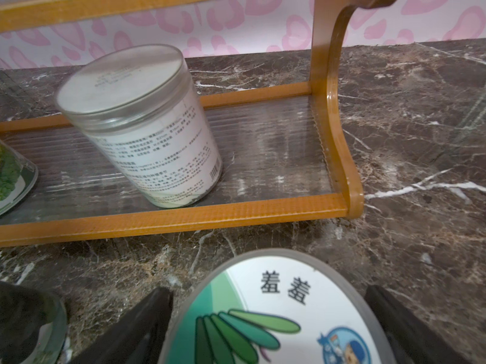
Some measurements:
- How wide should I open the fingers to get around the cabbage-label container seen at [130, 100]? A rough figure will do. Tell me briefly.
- The cabbage-label container seen at [130, 100] measures 82 mm across.
